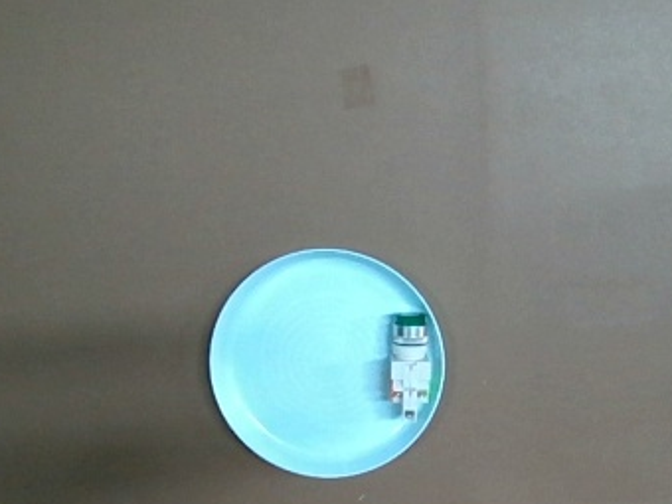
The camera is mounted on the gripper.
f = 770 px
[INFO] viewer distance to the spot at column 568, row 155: 58.8 cm
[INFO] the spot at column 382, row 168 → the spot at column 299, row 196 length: 6.8 cm
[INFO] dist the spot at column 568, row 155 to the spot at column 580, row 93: 4.6 cm
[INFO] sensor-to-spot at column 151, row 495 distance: 63.5 cm
